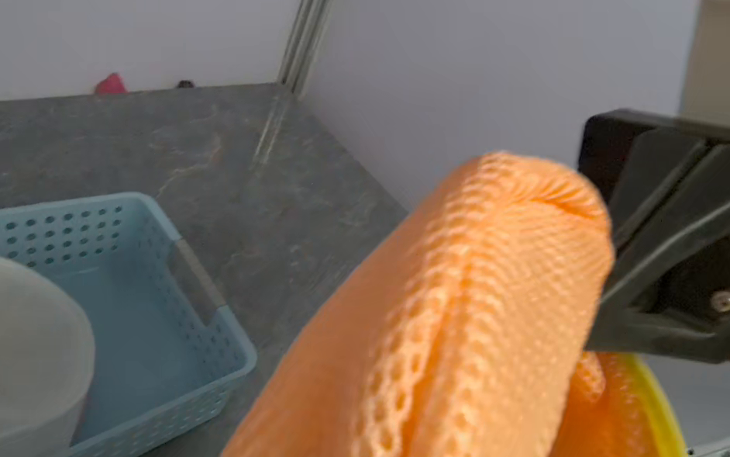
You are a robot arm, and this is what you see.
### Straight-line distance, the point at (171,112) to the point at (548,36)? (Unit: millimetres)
~525 mm

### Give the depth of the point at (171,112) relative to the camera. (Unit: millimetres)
774 mm.

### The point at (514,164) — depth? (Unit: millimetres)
It's roughly 105 mm from the lens.

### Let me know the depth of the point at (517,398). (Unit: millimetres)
The camera is 85 mm from the point at (517,398).

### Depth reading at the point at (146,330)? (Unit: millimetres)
The camera is 504 mm from the point at (146,330).

